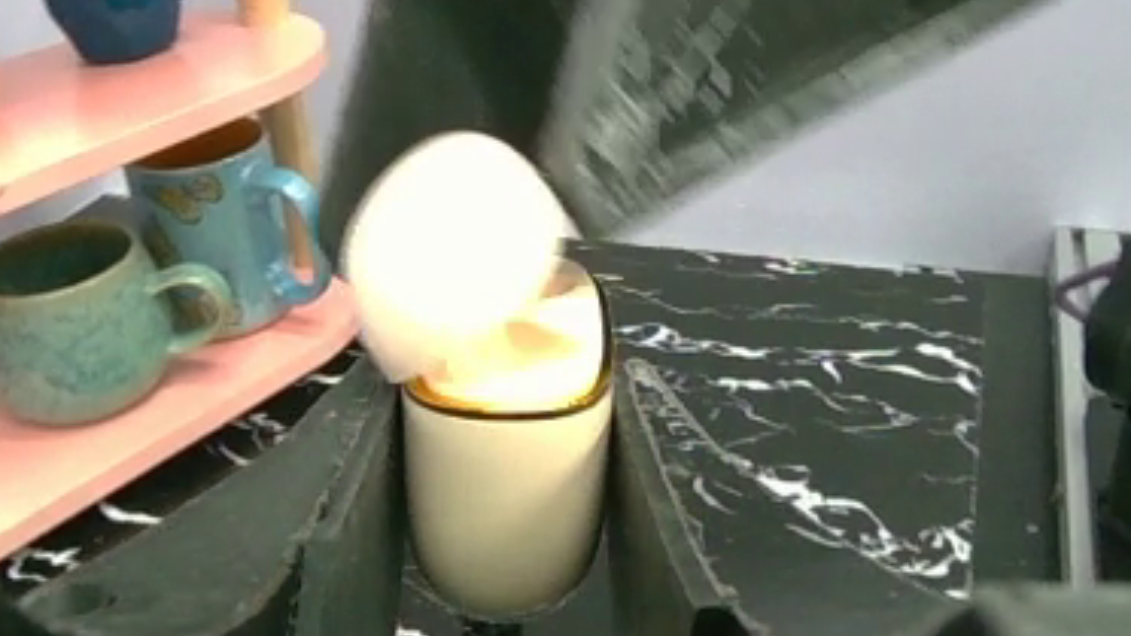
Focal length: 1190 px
To pick up the lid at pixel (457, 232), how wide is it across? Report lengths in inches. Just the number.
0.9
Looking at this photo, what's the depth of the lid at pixel (457, 232)? Report lengths in inches. Just the number.
4.9
